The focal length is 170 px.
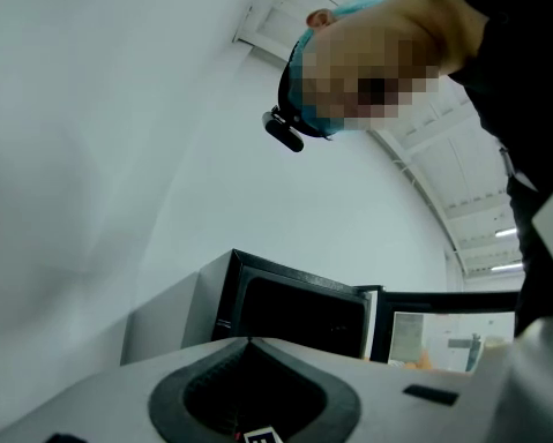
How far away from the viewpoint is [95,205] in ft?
1.06

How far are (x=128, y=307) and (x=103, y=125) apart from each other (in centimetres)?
58.1

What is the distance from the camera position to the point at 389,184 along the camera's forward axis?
1.67 m

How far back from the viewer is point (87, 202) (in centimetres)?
30.5

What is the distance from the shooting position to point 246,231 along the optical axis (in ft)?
2.10

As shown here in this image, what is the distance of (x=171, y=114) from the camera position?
22.79 inches

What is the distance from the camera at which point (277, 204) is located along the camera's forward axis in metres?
0.76

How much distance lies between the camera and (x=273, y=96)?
1.00m

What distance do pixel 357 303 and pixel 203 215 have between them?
1.723ft

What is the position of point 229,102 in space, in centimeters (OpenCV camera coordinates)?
(-21.3, -60.9, 78.7)

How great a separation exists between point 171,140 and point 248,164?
32.3 centimetres

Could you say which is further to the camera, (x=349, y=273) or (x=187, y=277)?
(x=349, y=273)

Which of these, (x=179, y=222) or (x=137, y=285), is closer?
(x=137, y=285)

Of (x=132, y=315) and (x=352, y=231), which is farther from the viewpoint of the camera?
(x=352, y=231)

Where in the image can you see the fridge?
[294, 317]

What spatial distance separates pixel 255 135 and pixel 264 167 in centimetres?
18.1

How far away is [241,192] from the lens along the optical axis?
675mm

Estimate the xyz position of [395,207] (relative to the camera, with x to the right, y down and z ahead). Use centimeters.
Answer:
(116.3, -16.7, 160.9)
